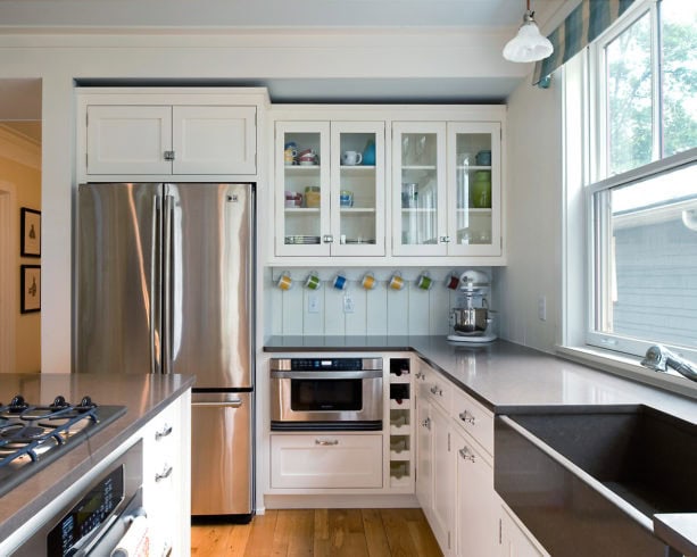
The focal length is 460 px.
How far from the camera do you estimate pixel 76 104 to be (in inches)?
98.6

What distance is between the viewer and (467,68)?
8.18ft

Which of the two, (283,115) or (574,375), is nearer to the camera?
(574,375)

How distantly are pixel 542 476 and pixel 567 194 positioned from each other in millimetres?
1496

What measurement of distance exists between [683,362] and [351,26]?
6.97 ft

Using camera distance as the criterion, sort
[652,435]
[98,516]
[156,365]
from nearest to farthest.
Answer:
[98,516] < [652,435] < [156,365]

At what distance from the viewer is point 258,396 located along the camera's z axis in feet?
8.17

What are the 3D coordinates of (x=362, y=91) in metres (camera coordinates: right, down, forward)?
(0.08, -1.08, 2.67)

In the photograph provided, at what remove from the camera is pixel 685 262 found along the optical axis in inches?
60.6

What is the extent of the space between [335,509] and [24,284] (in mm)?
3809

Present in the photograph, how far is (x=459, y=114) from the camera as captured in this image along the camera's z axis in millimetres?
2756

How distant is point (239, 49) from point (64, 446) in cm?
221

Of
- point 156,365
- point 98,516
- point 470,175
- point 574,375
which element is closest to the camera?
point 98,516

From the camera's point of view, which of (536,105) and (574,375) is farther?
(536,105)

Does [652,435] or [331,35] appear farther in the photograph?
[331,35]

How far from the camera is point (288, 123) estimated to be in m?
2.74

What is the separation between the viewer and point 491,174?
9.15ft

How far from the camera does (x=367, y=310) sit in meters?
3.08

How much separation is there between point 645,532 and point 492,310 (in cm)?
226

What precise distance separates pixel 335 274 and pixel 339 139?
2.83 feet

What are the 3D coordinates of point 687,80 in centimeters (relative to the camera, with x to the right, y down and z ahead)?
(113, -66, 154)

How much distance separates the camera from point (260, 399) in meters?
2.50

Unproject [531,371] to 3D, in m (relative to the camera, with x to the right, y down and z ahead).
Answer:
(0.71, 0.36, 1.80)
